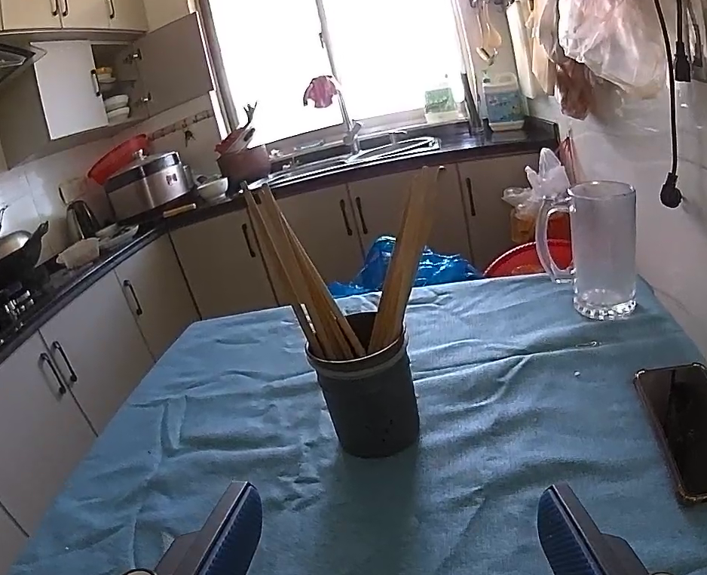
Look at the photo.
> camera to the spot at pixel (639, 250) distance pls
The spot at pixel (639, 250) sits about 0.819 m away.
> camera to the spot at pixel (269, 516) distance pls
The spot at pixel (269, 516) sits about 0.337 m away.
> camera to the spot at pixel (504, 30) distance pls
The spot at pixel (504, 30) sits about 1.583 m away.
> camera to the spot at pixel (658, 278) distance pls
The spot at pixel (658, 278) sits about 0.739 m away.
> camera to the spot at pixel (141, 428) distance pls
The spot at pixel (141, 428) sits about 0.503 m away.
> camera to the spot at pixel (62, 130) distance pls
The spot at pixel (62, 130) sits about 1.448 m away.
